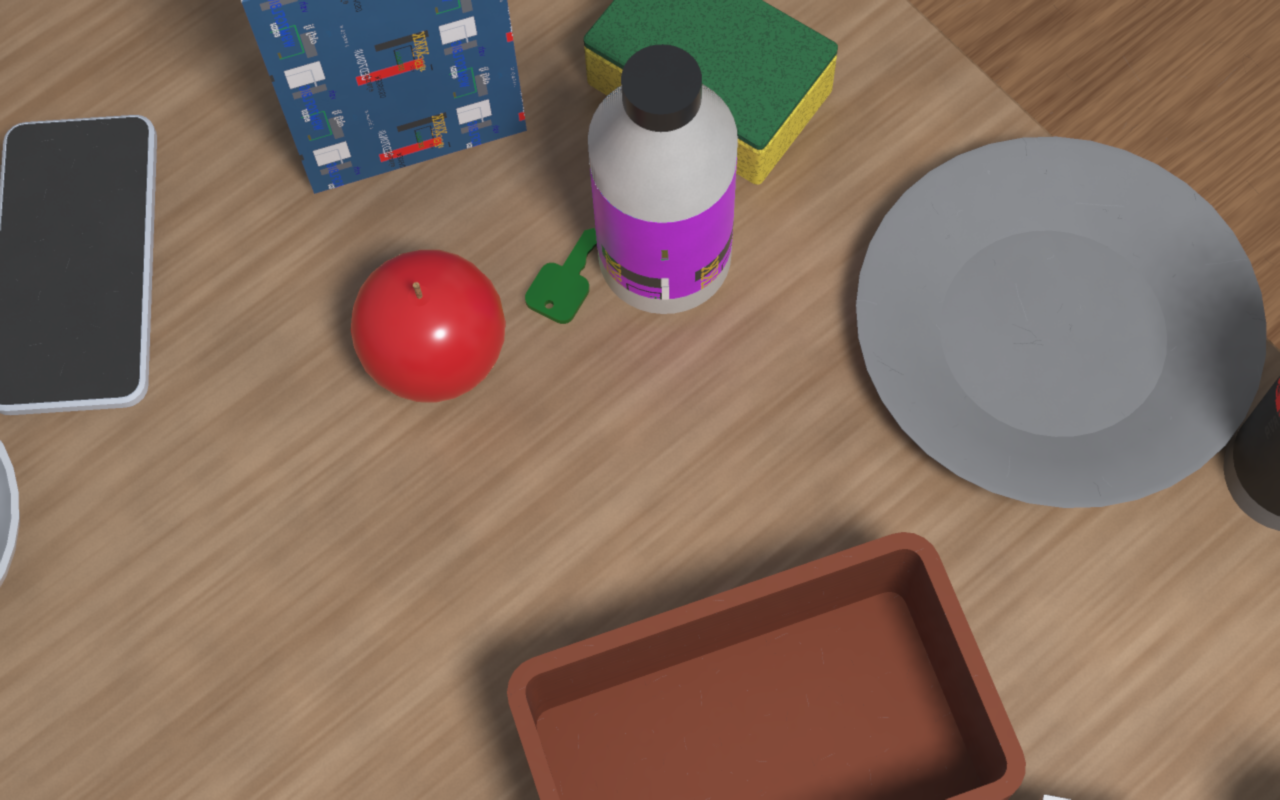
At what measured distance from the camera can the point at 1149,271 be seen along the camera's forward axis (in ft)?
2.702

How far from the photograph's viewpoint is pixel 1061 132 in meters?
1.633

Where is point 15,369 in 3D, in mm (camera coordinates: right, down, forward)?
(-267, -13, 814)

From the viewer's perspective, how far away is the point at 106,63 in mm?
880

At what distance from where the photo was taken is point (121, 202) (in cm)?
84.4

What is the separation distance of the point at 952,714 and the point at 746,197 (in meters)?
0.246

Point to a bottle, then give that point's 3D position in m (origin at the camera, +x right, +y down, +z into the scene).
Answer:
(663, 183), at (0.009, -0.083, 0.727)

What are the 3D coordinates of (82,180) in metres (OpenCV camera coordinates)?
(-0.248, -0.098, 0.848)

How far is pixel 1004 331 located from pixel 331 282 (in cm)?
29.3

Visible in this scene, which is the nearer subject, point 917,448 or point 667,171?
point 667,171

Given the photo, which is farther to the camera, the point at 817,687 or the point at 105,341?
the point at 105,341

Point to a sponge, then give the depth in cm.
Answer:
[733, 60], 83.0 cm

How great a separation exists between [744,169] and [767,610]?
0.692 ft

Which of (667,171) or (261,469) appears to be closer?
(667,171)

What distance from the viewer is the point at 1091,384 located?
806 millimetres

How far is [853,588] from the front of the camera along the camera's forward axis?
2.466 ft

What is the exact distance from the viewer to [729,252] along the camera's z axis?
0.817m

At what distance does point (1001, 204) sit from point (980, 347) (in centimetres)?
6.7

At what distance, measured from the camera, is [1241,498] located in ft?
2.568
